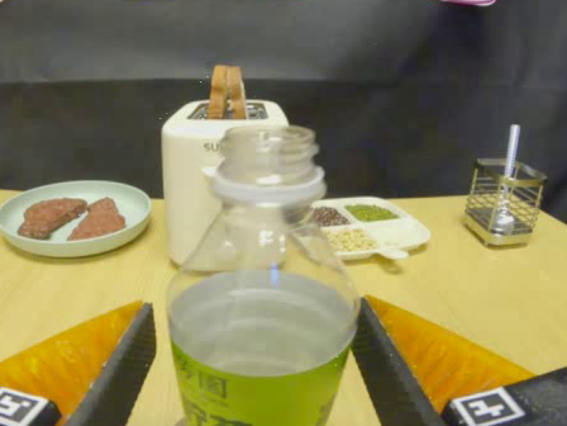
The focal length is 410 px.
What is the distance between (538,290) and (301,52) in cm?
51.9

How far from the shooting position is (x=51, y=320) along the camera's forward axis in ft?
0.96

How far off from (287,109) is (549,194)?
67.2cm

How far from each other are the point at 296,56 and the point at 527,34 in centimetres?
51.0

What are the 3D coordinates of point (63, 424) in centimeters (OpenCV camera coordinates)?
(-5.1, 6.4, 7.7)

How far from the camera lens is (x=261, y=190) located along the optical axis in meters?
0.11

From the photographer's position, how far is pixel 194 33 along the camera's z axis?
56.4 centimetres

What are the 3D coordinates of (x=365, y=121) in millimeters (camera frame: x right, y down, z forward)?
(139, -173, 662)

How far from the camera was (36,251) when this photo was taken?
36.8 centimetres

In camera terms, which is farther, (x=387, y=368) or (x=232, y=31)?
(x=232, y=31)

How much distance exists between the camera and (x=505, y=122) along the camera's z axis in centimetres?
71.6

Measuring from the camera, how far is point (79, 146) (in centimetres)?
59.2

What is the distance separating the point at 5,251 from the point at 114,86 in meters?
0.34

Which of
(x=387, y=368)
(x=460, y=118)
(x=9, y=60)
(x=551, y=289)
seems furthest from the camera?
(x=460, y=118)

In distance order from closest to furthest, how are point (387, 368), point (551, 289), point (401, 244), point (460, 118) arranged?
point (387, 368), point (551, 289), point (401, 244), point (460, 118)

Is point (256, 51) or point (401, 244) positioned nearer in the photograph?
point (401, 244)

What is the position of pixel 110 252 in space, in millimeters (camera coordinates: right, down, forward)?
(-185, 55, 416)

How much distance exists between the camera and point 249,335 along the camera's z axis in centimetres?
10.8

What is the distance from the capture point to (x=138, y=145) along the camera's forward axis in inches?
23.98

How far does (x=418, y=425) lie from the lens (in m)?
0.09

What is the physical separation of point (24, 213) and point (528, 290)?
58.2cm

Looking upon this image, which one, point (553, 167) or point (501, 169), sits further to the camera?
point (553, 167)

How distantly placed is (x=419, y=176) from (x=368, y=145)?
127mm
